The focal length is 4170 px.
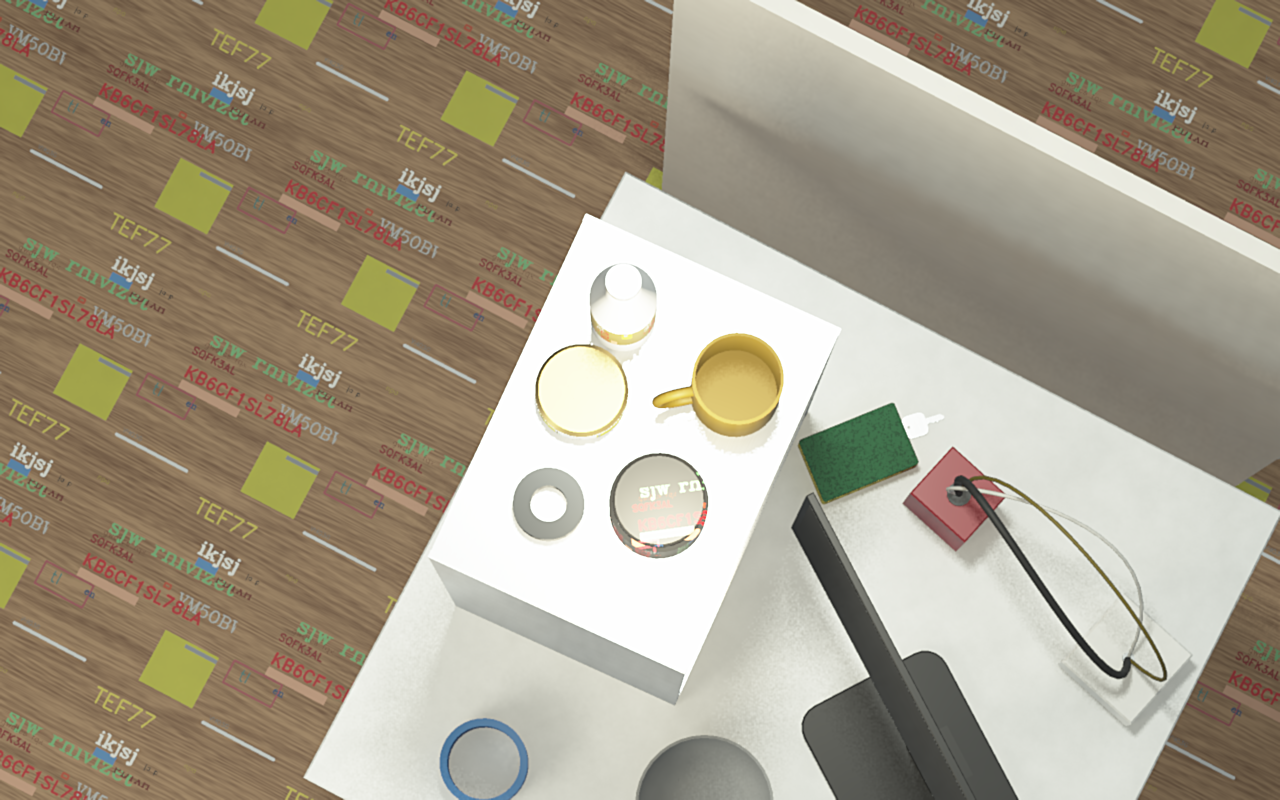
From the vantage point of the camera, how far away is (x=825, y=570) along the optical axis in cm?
412.5

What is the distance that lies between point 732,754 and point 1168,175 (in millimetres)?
1285

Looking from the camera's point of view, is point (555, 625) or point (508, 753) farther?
point (508, 753)

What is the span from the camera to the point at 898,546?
441.4 cm

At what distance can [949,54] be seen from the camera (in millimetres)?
5325

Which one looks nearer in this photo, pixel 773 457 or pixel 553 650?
pixel 773 457

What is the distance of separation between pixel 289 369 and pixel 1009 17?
1.022 meters

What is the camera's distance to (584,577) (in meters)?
3.756

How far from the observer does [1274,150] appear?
17.430 ft

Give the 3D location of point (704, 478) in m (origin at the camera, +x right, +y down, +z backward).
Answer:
(0.058, 0.071, -3.767)

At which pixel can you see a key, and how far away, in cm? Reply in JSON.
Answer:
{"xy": [919, 424], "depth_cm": 442.6}

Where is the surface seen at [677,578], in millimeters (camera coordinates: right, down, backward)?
(34, 161, -3756)

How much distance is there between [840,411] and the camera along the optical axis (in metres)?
4.430

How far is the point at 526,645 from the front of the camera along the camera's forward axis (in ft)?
14.433

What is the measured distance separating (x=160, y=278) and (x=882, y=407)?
125.2 centimetres

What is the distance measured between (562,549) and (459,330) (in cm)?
154.6

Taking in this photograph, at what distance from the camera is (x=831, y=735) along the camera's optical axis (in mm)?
4380

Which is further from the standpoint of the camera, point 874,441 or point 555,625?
point 874,441
